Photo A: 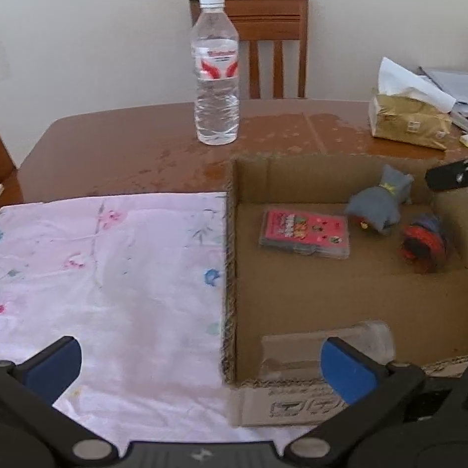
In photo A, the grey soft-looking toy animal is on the right.
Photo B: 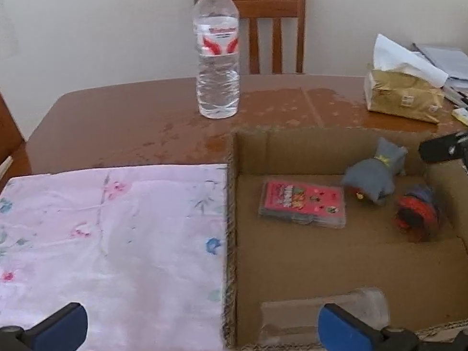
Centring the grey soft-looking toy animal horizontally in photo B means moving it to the left.
